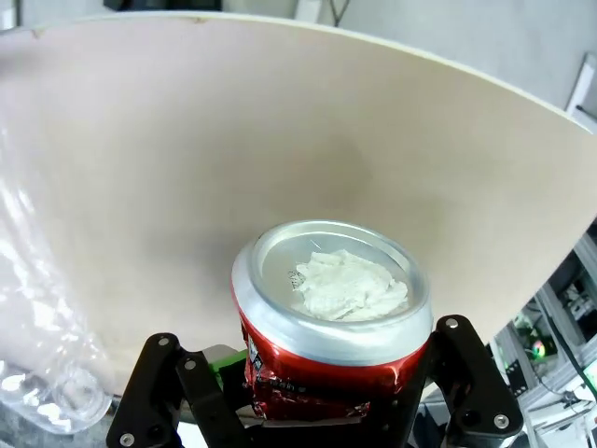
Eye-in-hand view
Question: Calculate the distance from the red can near (330, 322) to pixel (226, 145).
A) 6.7 centimeters
B) 12.4 centimeters
C) 3.7 centimeters
Answer: A

Question: How much is the distance from pixel (153, 117) to pixel (492, 315)?
A) 10.1 centimeters
B) 21.7 centimeters
Answer: B

Question: Looking at this photo, is pixel (413, 174) farther from the camera than pixel (251, 65)?
A) No
B) Yes
Answer: B

Question: Which one is more distant from the lens: pixel (153, 117) or the red can near (330, 322)?
A) pixel (153, 117)
B) the red can near (330, 322)
Answer: A

Question: Who is nearer to the camera, pixel (527, 282) or pixel (226, 145)?
A) pixel (527, 282)
B) pixel (226, 145)
Answer: B

Question: From the camera, how far is pixel (552, 177)?
A) 11.9 centimeters
B) 5.6 centimeters
C) 54.8 centimeters
D) 25.6 centimeters
Answer: A

